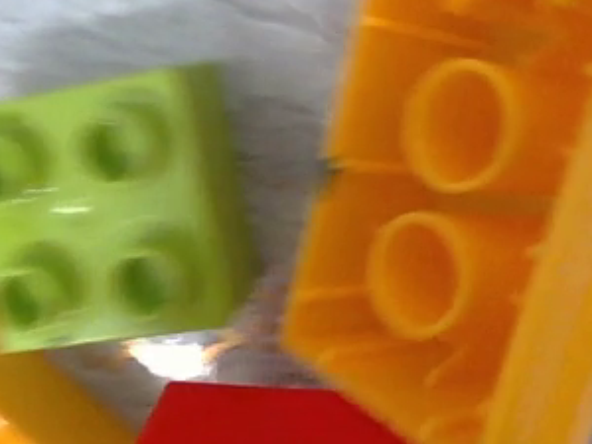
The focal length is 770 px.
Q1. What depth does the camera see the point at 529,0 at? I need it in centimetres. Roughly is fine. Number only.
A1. 7

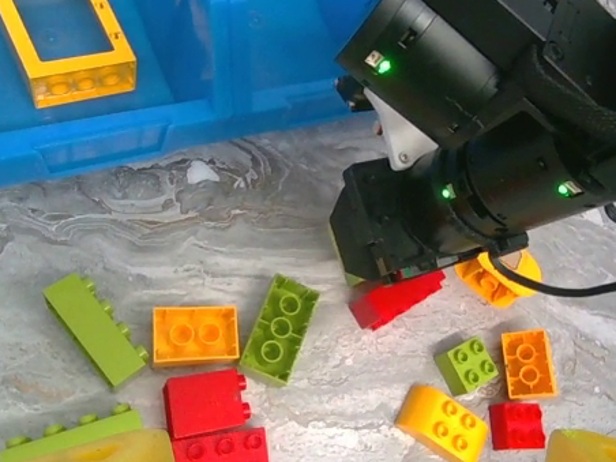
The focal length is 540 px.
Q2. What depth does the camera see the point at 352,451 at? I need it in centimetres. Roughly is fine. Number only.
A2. 33

